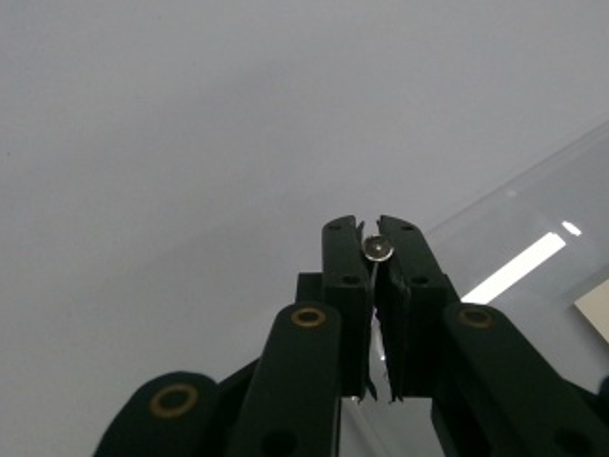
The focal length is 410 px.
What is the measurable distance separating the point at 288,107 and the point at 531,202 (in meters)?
0.108

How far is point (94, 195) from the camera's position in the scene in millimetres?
165

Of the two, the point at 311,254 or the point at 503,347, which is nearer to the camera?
the point at 503,347

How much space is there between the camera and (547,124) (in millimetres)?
173

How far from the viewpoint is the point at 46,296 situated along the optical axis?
0.490 feet

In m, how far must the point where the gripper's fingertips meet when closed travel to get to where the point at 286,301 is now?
0.043

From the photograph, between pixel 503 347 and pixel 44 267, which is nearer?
pixel 503 347

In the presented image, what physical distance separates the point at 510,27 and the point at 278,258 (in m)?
0.162

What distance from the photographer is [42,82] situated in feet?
0.618

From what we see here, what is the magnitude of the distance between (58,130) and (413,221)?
0.152 meters

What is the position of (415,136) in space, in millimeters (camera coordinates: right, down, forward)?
(47, -39, 172)

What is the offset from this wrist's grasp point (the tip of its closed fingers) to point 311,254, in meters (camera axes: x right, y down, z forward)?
(-0.013, 0.002, 0.040)

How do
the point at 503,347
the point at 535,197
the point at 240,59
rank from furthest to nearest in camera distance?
the point at 240,59 → the point at 535,197 → the point at 503,347

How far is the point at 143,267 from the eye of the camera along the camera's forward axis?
0.153m

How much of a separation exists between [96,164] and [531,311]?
6.92 inches

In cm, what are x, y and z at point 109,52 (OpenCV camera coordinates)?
(-9.0, -8.1, 19.5)

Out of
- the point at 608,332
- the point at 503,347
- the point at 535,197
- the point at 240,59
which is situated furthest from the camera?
the point at 240,59

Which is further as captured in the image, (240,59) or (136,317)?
(240,59)

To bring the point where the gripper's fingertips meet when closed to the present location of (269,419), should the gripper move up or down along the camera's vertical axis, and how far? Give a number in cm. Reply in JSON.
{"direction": "down", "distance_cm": 1.7}

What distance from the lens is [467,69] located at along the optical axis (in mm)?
186

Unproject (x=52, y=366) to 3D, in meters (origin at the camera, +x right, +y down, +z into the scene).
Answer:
(-0.083, 0.045, 0.140)

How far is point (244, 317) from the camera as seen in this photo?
14.4 cm

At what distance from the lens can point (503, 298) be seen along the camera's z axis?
14.4 cm

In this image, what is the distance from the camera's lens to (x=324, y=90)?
0.183 metres

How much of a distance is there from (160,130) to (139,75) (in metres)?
0.033

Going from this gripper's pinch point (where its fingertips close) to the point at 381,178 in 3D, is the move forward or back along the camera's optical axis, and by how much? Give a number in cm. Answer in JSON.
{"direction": "forward", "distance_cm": 5.2}

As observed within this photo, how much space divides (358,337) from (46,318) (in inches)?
4.71
